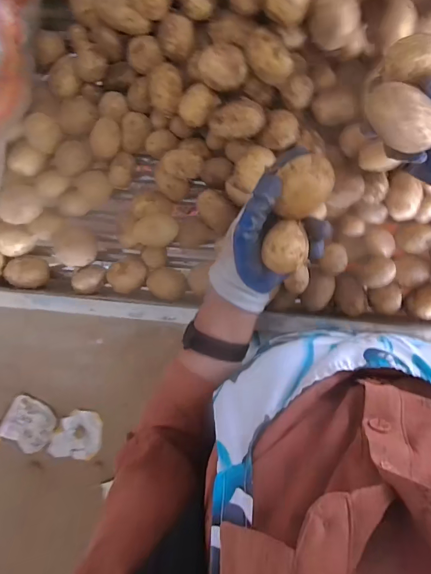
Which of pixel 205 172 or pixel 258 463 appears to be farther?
pixel 205 172

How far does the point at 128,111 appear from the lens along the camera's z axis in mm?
543

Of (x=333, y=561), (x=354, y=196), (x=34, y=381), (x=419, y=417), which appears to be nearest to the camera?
(x=333, y=561)

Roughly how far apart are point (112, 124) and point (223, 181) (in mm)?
186

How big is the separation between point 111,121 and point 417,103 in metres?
0.431

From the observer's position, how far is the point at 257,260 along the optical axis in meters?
0.361

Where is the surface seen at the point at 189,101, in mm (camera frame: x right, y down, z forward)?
(-33, -255, 469)

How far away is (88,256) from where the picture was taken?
1.910 ft

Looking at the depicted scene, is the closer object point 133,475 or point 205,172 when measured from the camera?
point 133,475

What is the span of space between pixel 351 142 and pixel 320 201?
0.190m

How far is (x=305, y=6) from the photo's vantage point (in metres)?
0.395

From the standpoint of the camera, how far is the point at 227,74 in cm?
44.6

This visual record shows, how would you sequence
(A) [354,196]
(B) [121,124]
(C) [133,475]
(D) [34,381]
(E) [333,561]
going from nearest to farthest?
(E) [333,561], (C) [133,475], (A) [354,196], (B) [121,124], (D) [34,381]

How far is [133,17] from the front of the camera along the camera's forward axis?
0.470 m

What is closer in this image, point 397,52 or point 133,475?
point 397,52

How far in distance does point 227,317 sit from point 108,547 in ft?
0.689

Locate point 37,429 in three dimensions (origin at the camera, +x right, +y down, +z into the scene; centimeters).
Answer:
(-75.4, 60.3, 172.7)

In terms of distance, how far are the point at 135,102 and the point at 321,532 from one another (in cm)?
57.8

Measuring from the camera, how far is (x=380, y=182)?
456 mm

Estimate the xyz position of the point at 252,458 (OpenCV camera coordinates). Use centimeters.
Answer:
(2.7, 11.4, 25.2)

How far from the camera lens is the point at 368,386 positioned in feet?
0.818

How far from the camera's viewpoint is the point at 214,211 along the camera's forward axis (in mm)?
526

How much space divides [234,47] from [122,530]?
533 mm
